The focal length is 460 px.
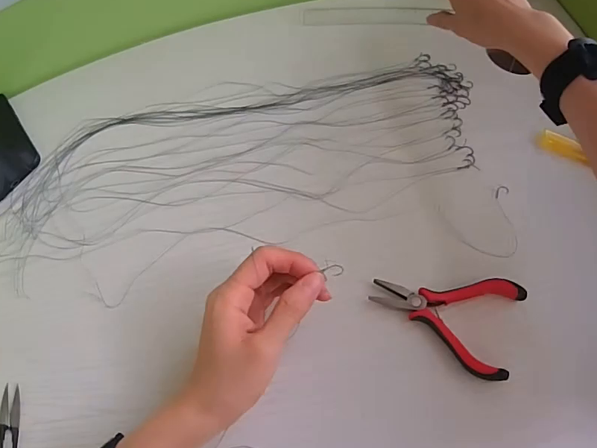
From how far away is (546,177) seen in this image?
1.221 feet

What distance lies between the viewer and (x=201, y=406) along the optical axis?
26.7cm

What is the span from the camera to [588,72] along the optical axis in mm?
250

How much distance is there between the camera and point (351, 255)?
35.2 centimetres

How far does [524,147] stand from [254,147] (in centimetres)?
24.9

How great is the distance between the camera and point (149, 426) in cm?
27.2

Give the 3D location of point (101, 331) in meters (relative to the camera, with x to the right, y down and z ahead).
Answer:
(-0.165, 0.085, 0.350)

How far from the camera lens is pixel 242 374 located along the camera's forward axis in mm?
263

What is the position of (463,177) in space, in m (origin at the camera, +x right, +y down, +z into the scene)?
(0.142, -0.043, 0.378)

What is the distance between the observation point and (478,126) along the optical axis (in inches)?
15.74

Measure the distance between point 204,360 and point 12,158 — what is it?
0.355 meters

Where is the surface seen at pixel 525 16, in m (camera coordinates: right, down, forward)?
(0.173, -0.167, 0.300)

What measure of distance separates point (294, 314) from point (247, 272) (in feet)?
0.126

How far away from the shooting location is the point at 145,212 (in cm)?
39.2

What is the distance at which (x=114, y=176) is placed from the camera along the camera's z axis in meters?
0.413
